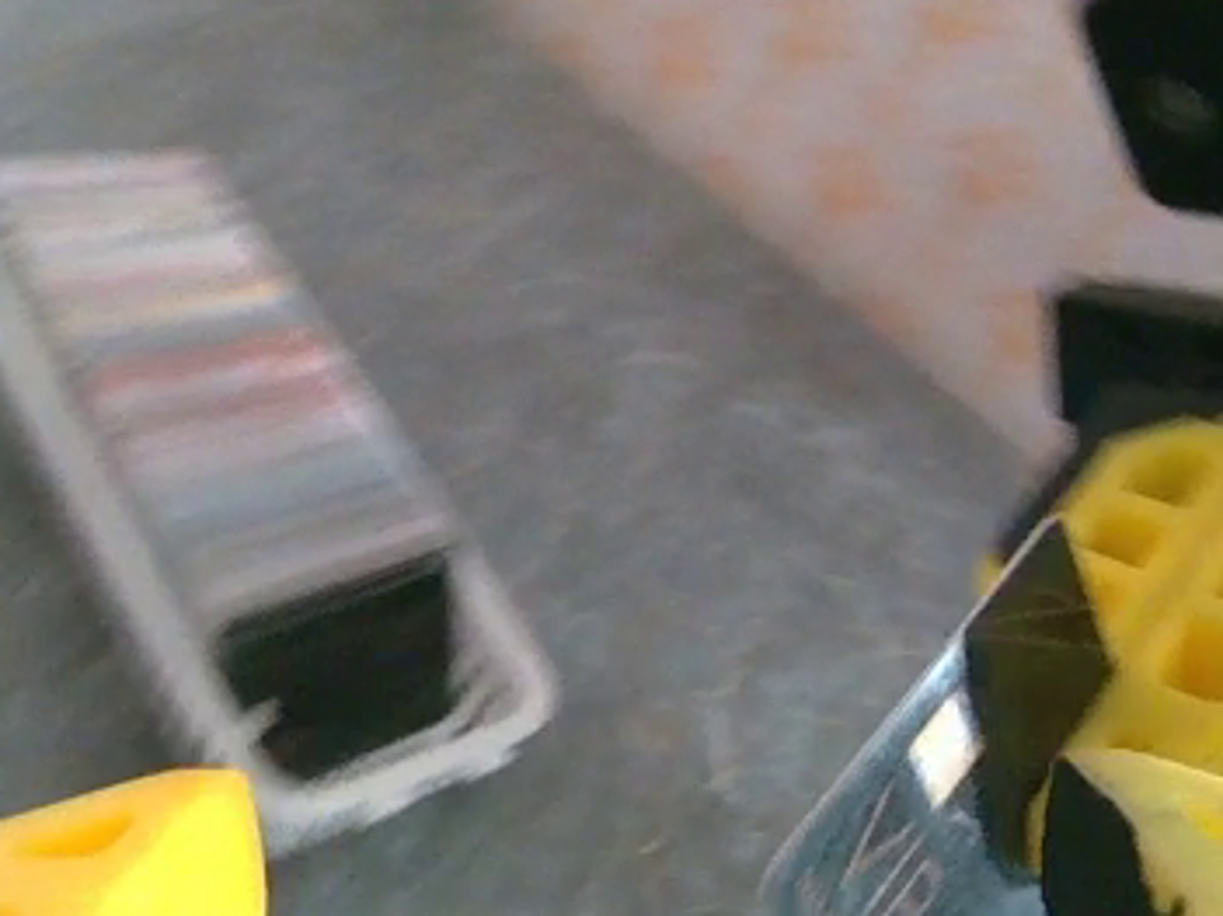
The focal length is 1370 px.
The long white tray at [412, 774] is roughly 4.1 inches across.
